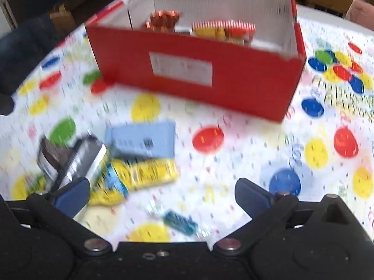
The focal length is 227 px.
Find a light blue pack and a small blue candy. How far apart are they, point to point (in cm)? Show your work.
Light blue pack: pixel (142, 139), depth ≈ 26.1 cm
Small blue candy: pixel (180, 223), depth ≈ 21.3 cm
Offset across the image ≈ 9.3 cm
Depth offset = 26.1 - 21.3 = 4.8 cm
Total distance = √(offset across the image² + depth offset²) = √(9.3² + 4.8²) = 10.5 cm
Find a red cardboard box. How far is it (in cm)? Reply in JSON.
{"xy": [198, 72], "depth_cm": 26.3}
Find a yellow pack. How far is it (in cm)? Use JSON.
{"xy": [137, 175], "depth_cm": 24.2}
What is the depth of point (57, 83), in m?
0.382
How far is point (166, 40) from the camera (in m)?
0.243
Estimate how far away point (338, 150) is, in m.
0.232
